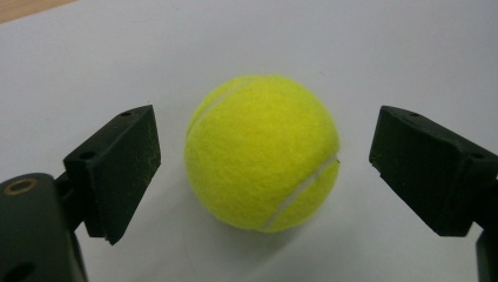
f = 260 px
| gripper opening for the fuzzy yellow tennis ball seen at (262, 146) | 56mm |
